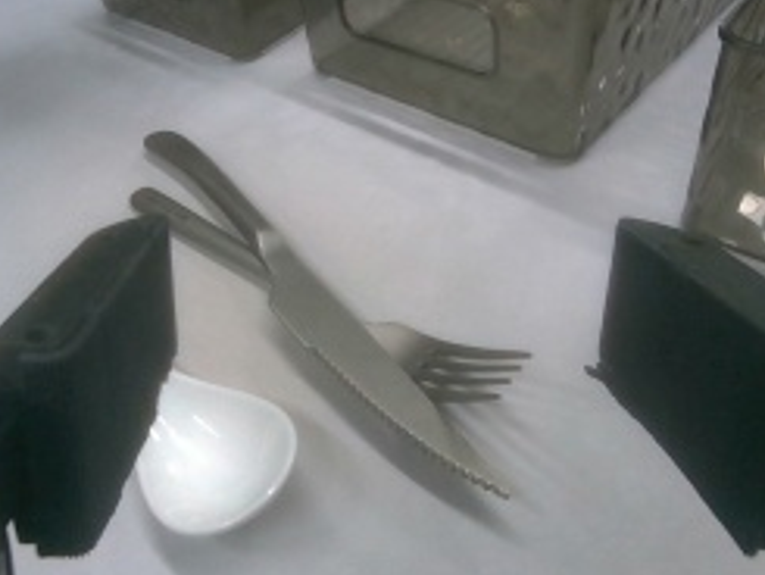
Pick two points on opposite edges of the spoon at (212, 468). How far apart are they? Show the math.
Physical size: about 4.1 cm
Endpoints: (191, 532), (238, 393)
Apparent size = sqrt((238 - 191)^2 + (532 - 393)^2) = 147 px
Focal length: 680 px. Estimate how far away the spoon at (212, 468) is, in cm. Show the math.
Depth = focal length * physical size / apparent size = 680 * 4.1 / 147 = 19.0 cm
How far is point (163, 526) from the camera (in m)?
0.19
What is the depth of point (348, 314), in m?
0.23
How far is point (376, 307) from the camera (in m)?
0.24
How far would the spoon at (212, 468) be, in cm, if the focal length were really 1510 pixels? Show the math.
Depth = focal length * physical size / apparent size = 1510 * 4.1 / 147 = 42.1 cm
